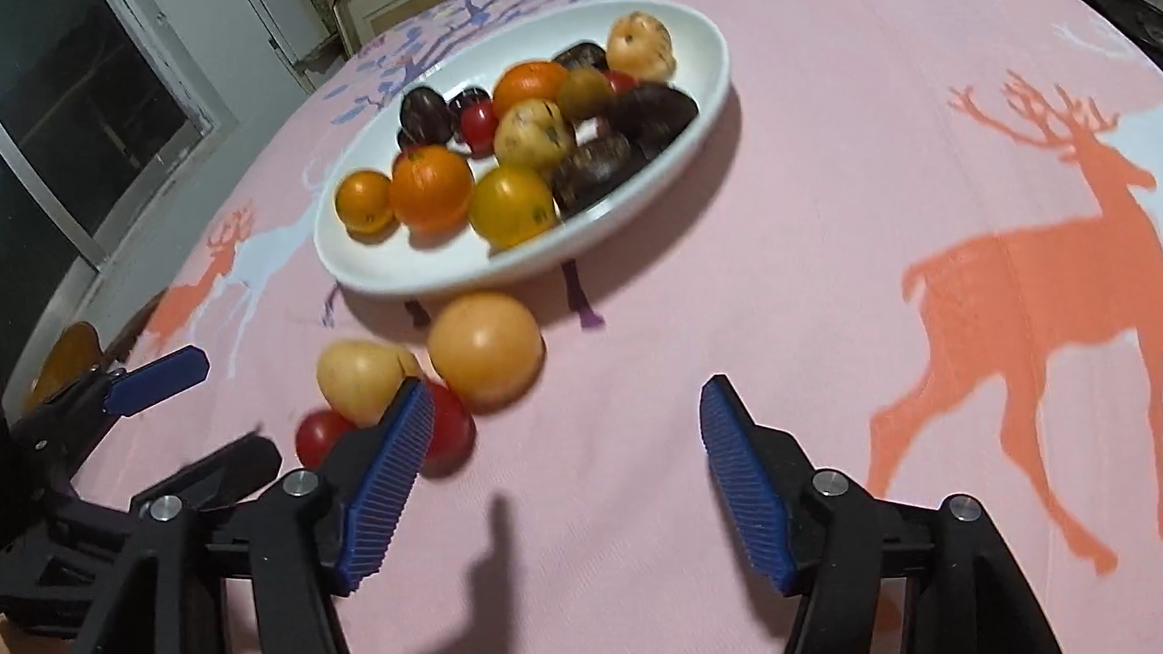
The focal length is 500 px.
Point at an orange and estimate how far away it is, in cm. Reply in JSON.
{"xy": [433, 183], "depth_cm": 23.4}
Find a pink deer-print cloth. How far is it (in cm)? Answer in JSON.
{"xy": [563, 598], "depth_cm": 12.2}
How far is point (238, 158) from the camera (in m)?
1.247
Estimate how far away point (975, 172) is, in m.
0.156
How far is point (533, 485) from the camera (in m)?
0.153
